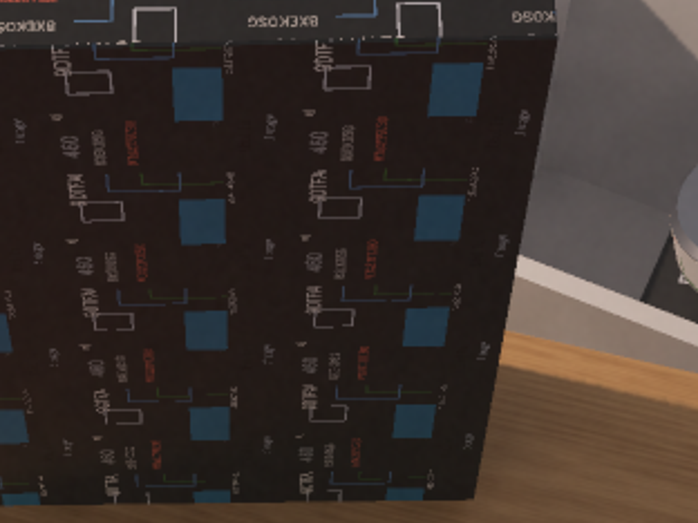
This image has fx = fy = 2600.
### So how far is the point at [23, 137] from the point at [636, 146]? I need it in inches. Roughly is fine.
30 inches.

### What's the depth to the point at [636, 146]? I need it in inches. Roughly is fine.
56 inches.

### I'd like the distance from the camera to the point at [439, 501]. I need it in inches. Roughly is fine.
37 inches.

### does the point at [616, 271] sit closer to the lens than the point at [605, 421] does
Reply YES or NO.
NO.

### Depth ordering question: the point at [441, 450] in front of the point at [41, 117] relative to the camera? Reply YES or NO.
NO.

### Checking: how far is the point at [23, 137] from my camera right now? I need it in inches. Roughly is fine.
28 inches.

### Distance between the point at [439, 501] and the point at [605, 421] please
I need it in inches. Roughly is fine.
3 inches.

